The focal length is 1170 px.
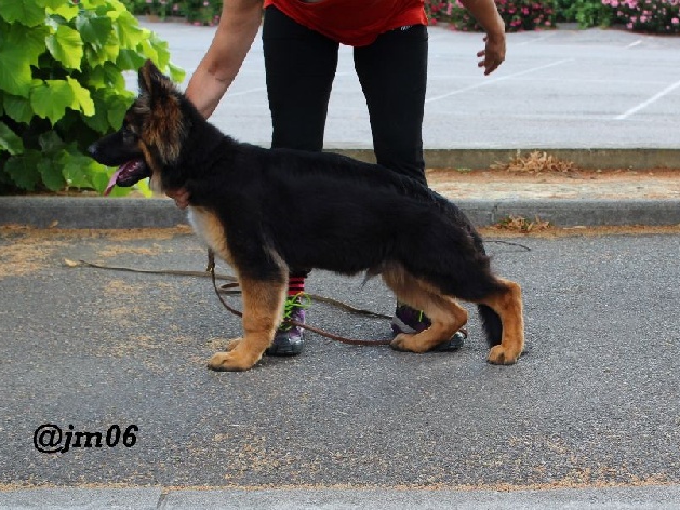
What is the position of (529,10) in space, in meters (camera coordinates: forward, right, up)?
(28.85, 4.67, 6.04)

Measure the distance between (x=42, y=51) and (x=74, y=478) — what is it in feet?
12.4

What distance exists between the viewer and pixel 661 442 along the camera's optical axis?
157 inches

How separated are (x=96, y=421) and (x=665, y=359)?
7.81 ft

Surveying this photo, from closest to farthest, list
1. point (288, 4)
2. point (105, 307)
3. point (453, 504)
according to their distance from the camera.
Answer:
point (453, 504) → point (288, 4) → point (105, 307)

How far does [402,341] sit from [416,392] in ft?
1.99

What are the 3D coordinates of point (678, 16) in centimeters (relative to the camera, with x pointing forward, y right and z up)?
(2761, 800, 564)

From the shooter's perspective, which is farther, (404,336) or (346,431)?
(404,336)

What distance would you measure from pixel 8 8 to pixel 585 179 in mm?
4244

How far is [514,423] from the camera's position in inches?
165

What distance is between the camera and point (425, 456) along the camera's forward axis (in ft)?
12.7

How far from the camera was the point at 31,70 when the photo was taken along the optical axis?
24.1 feet

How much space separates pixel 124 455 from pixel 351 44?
2059 mm

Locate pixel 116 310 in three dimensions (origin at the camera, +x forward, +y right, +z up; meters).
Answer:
(5.78, -1.10, -0.27)

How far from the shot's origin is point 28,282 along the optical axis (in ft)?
20.6

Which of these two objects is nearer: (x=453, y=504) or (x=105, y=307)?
(x=453, y=504)

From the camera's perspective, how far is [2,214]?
7422 mm

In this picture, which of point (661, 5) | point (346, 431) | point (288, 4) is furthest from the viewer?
point (661, 5)

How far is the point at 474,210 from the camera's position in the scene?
7.45m

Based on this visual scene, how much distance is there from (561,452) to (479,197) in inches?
156

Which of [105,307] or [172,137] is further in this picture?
[105,307]

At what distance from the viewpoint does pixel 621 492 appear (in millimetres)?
3557

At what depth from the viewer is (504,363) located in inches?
192
